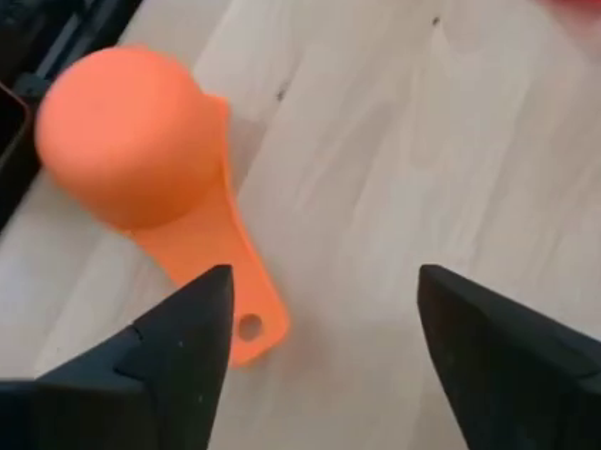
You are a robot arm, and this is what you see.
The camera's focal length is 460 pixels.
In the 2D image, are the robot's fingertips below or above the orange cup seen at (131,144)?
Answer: below
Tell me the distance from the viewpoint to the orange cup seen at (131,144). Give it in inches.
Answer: 6 inches
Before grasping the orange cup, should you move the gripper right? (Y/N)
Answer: N
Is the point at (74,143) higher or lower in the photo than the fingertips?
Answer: higher
